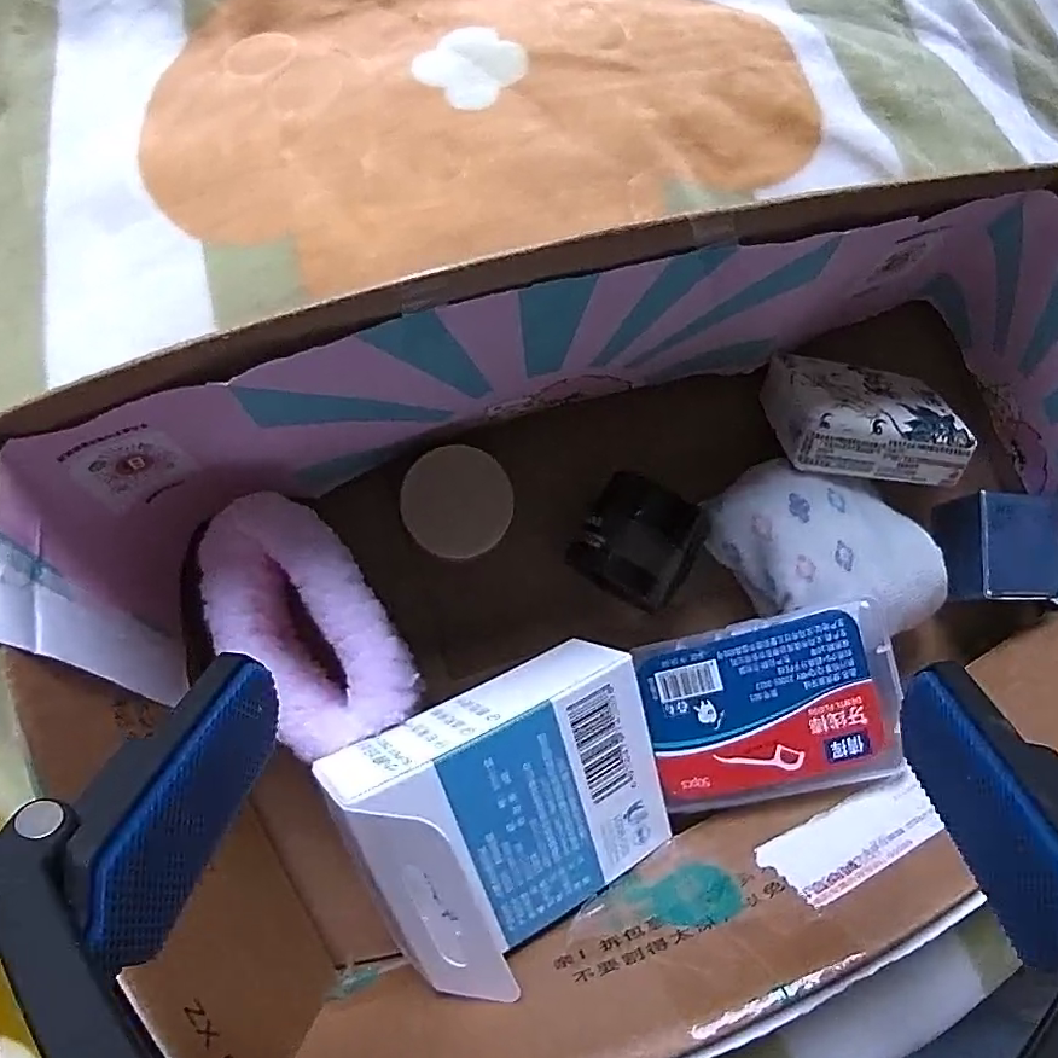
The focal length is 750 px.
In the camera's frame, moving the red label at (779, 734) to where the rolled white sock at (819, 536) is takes 2 cm right, 6 cm up and 3 cm forward.
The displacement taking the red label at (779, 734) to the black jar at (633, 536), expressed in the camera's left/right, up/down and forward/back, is 4 cm left, 6 cm up and 3 cm forward.
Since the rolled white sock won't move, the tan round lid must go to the right in the image to meet it.
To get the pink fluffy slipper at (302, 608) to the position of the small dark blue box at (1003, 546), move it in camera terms 24 cm right, 1 cm up and 4 cm forward.
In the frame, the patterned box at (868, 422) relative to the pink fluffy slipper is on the right.
